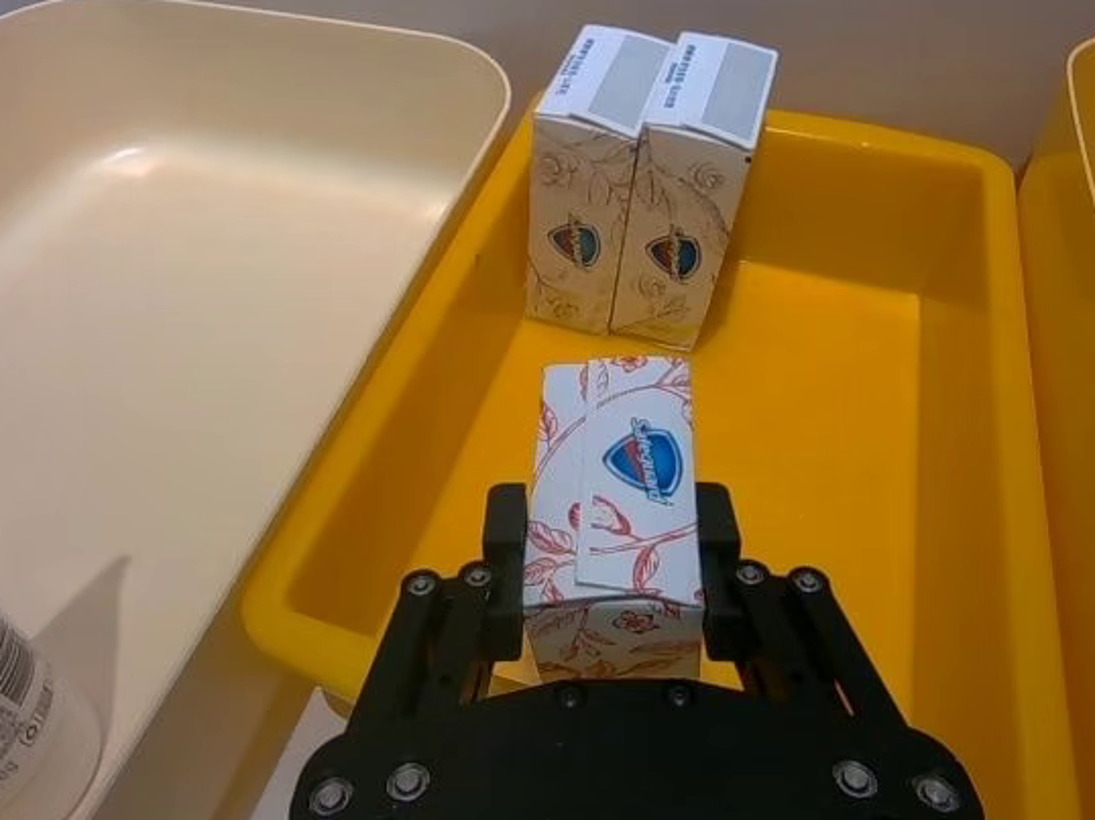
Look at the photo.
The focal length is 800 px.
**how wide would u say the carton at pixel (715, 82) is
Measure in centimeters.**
3.4 cm

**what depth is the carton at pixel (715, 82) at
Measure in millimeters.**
259 mm

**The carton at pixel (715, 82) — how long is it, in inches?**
4.4 in

